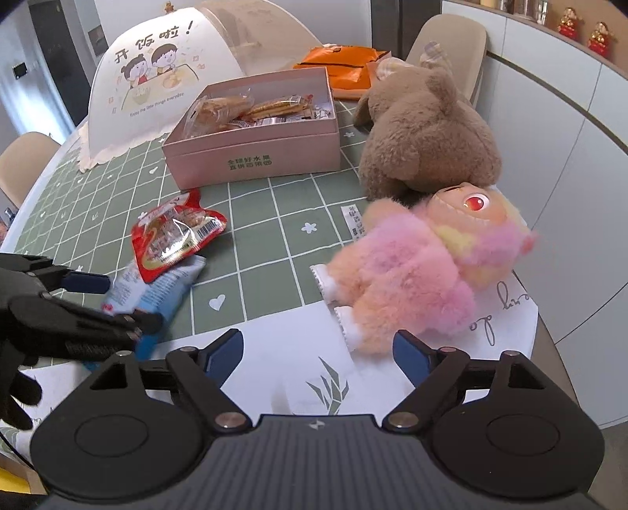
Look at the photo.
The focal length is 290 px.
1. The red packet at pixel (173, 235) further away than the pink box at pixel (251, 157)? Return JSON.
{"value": false}
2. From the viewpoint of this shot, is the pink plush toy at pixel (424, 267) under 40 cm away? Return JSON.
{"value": true}
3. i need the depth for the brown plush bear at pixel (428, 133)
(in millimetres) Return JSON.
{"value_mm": 183}
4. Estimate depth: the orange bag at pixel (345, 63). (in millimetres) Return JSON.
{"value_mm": 386}
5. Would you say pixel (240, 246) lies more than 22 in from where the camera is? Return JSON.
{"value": false}
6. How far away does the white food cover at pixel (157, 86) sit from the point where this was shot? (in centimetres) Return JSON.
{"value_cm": 41.3}
